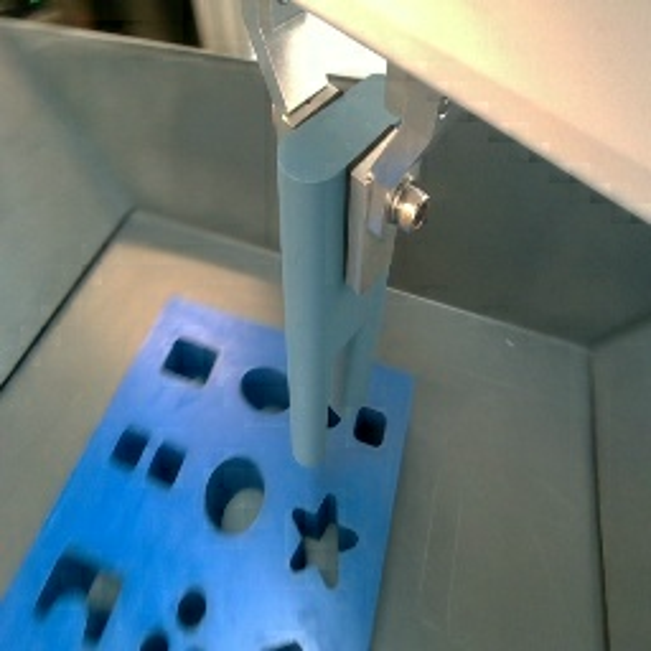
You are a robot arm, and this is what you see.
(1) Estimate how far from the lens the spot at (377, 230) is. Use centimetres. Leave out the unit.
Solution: 12.5
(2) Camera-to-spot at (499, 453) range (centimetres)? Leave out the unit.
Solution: 33.4
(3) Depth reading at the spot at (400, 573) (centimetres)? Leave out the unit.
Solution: 29.4
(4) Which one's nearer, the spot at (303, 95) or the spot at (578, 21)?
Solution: spot at (578, 21)
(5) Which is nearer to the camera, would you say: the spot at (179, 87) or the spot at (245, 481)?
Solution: spot at (245, 481)
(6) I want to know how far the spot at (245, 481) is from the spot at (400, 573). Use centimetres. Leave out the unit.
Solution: 12.9
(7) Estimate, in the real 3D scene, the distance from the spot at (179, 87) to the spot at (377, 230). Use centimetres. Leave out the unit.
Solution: 34.5
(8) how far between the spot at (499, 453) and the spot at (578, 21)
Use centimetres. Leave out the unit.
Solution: 31.6
